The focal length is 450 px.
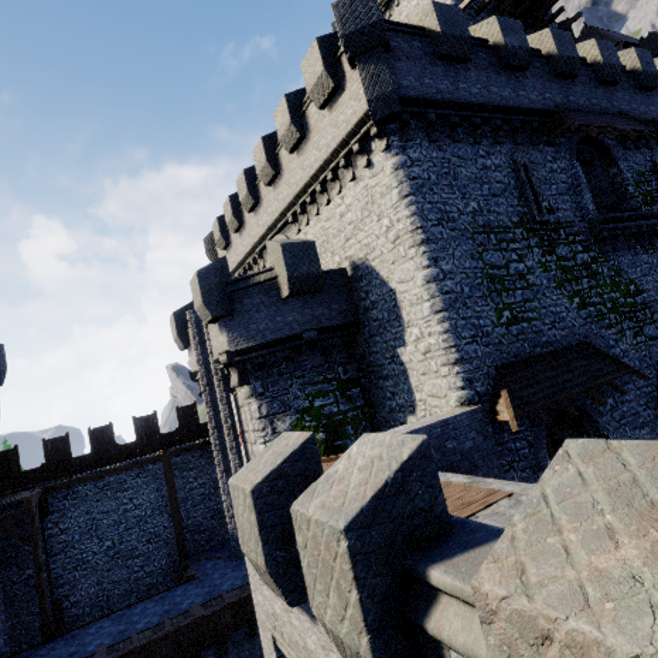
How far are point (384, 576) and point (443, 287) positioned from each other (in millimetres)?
9879

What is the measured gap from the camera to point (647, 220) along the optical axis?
58.7 ft

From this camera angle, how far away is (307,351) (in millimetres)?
15986

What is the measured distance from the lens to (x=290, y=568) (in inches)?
276

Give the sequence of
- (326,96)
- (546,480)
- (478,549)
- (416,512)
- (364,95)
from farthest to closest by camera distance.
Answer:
(326,96)
(364,95)
(416,512)
(478,549)
(546,480)

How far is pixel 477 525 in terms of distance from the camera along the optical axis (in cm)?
481

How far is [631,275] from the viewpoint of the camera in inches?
683

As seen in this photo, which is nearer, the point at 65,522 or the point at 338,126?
the point at 338,126

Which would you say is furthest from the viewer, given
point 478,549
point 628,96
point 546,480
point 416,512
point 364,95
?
point 628,96

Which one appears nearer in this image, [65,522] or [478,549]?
[478,549]

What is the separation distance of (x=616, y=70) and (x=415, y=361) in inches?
626

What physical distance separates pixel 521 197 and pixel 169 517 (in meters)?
20.9

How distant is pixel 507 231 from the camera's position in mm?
14723

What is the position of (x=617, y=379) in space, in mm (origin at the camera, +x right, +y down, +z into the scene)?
(9939, 1705, 15684)

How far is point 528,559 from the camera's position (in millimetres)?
2704

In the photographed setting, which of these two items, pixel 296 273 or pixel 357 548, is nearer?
pixel 357 548

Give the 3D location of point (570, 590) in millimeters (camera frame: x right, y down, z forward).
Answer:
(1224, 1313, 2378)

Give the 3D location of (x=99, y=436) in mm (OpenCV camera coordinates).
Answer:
(-11181, 5172, 22584)

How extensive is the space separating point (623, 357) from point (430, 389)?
767cm

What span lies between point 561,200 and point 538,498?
1620 cm

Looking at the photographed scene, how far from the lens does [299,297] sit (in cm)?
1589

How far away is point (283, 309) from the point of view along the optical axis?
16.1 meters

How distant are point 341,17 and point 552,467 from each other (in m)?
14.3
